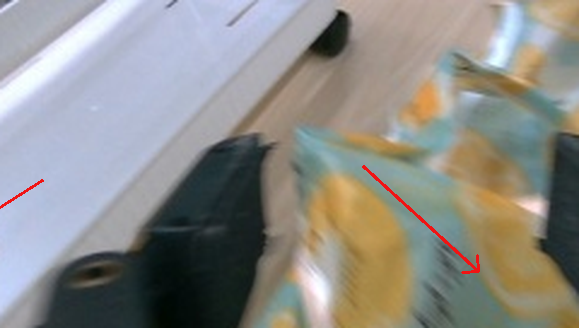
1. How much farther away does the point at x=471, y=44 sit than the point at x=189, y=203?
Approximately 0.290 metres.
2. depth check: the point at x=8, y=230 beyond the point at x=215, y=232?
yes
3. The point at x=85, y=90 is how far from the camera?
Estimated at 0.367 metres.
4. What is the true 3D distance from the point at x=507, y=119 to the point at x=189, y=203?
approx 0.214 metres
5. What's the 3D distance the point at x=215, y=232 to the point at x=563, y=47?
About 0.272 metres apart.
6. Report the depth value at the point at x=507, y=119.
Roughly 0.251 metres from the viewpoint.
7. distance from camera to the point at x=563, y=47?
It's roughly 0.275 metres from the lens.
